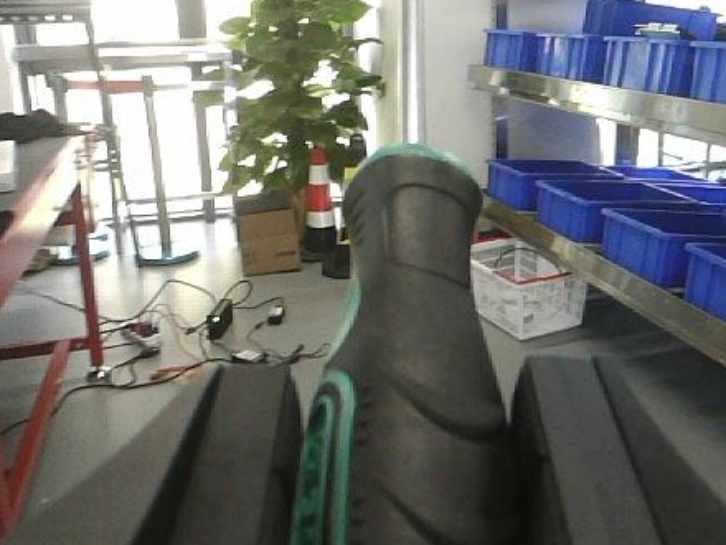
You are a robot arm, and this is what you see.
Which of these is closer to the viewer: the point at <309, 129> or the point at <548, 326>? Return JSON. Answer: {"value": "point at <548, 326>"}
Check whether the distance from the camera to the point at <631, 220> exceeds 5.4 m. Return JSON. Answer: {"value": false}
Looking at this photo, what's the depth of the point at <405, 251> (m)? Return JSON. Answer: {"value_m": 0.12}
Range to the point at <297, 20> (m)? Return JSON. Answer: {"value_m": 3.60}
